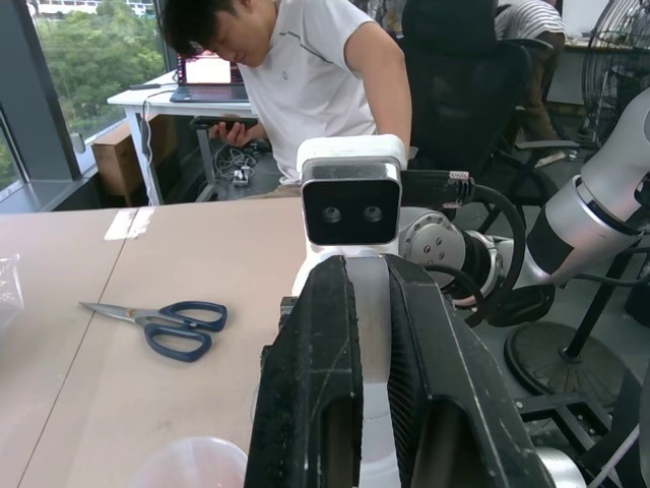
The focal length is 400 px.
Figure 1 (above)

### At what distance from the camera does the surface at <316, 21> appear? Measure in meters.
approx. 0.885m

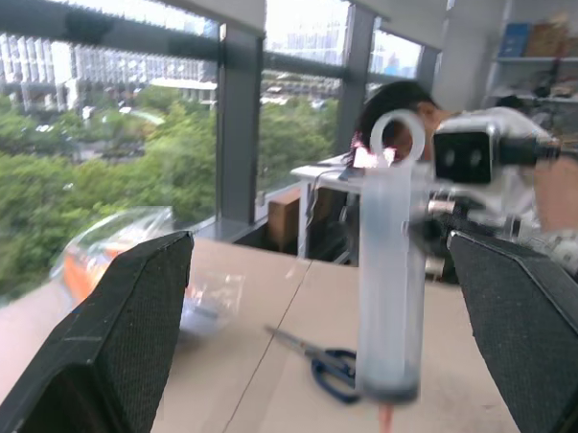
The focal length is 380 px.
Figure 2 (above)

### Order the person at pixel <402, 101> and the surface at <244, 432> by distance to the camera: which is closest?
the surface at <244, 432>

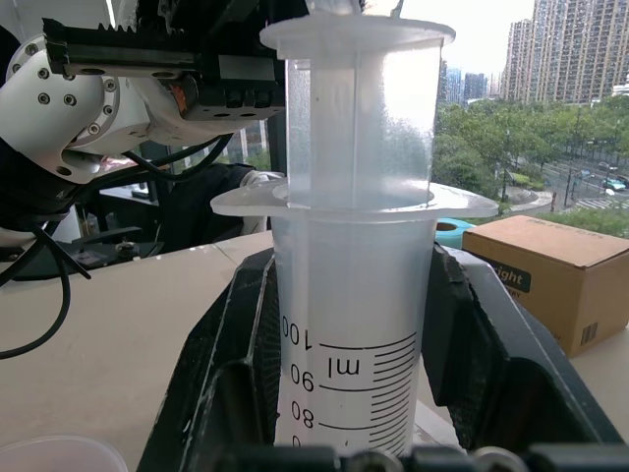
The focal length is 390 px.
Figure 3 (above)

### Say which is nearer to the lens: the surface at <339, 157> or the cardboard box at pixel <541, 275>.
the surface at <339, 157>

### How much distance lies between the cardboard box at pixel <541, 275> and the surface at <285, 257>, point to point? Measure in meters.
approx. 0.313m

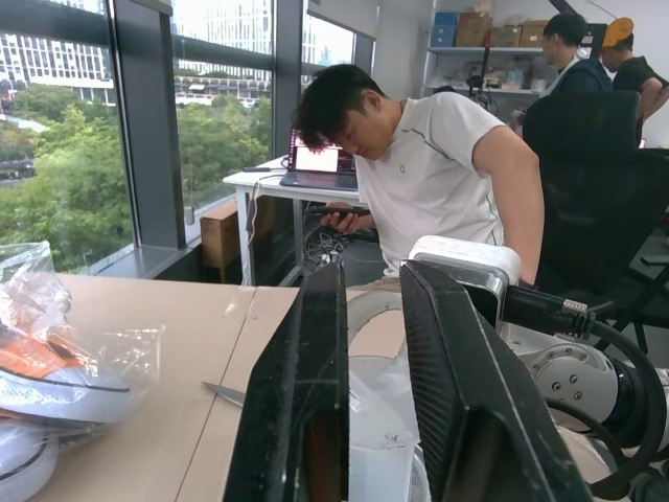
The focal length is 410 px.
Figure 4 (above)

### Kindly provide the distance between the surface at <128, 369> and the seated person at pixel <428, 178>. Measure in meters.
approx. 0.800m

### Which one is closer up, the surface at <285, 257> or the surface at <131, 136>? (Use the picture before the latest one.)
the surface at <285, 257>

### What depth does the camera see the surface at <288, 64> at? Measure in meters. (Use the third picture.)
approx. 0.073m

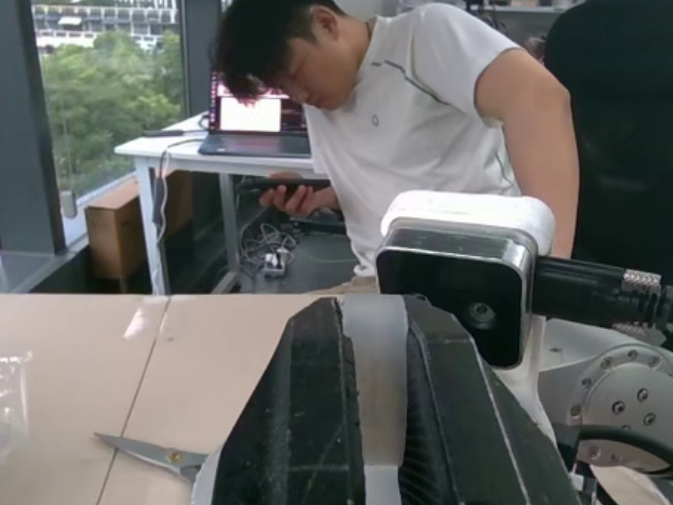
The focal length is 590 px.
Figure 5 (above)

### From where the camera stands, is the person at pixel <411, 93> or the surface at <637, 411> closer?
the surface at <637, 411>

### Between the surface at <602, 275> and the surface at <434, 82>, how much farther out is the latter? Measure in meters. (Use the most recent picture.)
approx. 0.796m

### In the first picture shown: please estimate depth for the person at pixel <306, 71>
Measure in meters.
approx. 0.959m

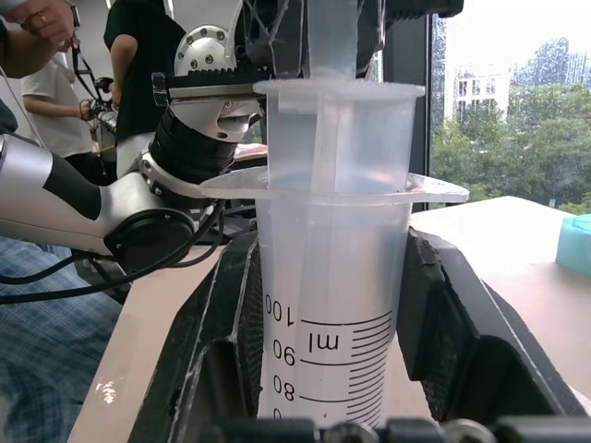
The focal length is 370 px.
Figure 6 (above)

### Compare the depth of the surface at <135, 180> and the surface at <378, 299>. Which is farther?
the surface at <135, 180>

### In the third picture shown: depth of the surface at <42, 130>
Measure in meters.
approx. 0.180m

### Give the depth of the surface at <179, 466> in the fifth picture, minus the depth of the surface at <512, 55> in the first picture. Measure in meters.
-0.521m

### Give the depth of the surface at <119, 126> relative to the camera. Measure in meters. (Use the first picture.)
approx. 1.541m

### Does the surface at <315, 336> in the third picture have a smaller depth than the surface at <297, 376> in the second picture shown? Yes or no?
yes

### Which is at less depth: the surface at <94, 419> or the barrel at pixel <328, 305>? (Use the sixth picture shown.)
the barrel at pixel <328, 305>

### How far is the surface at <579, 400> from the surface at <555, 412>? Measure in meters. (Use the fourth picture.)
approx. 0.016m

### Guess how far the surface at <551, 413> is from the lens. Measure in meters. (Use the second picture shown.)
approx. 0.063m

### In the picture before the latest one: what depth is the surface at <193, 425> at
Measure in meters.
approx. 0.437m

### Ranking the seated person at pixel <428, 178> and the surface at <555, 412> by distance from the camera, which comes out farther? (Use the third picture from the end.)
the seated person at pixel <428, 178>

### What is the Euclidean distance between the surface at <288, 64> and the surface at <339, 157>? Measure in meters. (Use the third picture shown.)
approx. 0.020m

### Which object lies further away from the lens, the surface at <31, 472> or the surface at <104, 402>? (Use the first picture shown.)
the surface at <104, 402>

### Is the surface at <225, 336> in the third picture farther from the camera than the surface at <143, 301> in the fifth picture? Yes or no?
no

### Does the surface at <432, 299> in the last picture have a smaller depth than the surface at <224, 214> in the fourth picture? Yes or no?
yes

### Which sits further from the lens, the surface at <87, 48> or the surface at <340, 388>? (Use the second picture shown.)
the surface at <87, 48>

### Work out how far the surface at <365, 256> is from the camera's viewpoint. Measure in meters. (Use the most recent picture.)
approx. 0.074m

